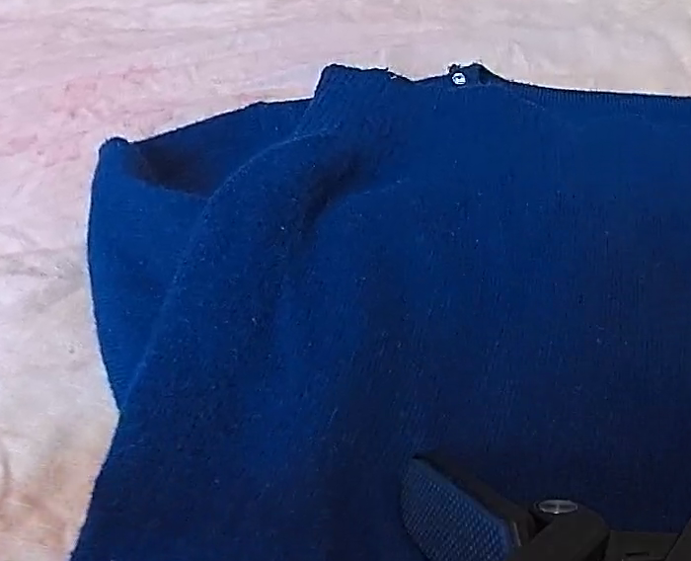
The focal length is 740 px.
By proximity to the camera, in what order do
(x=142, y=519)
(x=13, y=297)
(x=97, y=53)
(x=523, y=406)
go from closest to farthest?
(x=142, y=519) < (x=523, y=406) < (x=13, y=297) < (x=97, y=53)

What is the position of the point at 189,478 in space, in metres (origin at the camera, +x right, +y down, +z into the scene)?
(-0.032, 0.042, 0.151)

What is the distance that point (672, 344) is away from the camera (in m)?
0.18

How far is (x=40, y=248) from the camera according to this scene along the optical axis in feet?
0.78

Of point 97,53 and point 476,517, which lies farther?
point 97,53

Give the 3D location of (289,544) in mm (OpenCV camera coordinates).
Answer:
(-10, 53, 142)

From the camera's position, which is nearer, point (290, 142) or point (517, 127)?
point (290, 142)

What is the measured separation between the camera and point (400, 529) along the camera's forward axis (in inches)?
5.72

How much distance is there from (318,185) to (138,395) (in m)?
0.09

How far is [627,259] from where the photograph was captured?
20.5 centimetres

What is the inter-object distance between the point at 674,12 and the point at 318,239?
0.32 meters

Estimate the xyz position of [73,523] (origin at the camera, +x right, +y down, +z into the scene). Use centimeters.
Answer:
(-6.3, 5.9, 16.1)

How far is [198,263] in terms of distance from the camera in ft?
0.63

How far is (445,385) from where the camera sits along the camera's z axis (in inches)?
6.84

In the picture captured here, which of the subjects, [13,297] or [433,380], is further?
[13,297]

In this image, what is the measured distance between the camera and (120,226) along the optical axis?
0.21 meters

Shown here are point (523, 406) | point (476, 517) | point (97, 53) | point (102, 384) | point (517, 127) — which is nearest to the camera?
point (476, 517)

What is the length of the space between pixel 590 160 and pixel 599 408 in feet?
0.34

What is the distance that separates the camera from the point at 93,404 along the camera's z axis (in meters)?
0.19

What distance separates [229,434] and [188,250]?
2.31 inches

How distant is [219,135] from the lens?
26.1 centimetres

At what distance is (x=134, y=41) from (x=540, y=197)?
0.24 metres

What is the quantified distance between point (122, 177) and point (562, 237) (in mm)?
136
